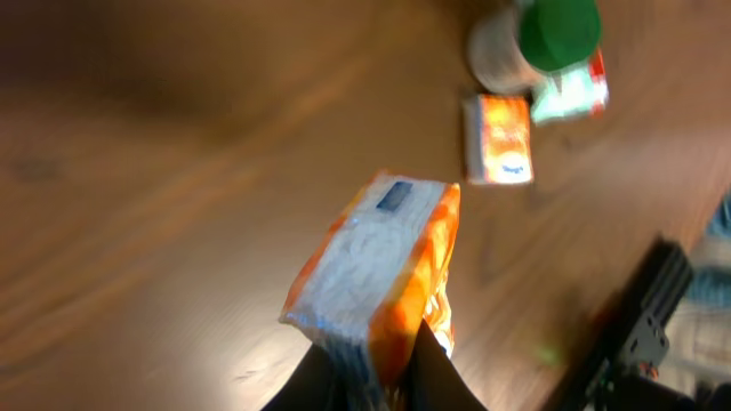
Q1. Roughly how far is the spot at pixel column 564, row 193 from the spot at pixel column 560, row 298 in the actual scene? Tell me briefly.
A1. Straight line: 11.2cm.

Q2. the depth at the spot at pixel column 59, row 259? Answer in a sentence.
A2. It's about 22.3cm away.

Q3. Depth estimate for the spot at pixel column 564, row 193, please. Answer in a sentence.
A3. Its depth is about 39.4cm.

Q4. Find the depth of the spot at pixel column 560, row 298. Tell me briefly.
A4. 39.4cm.

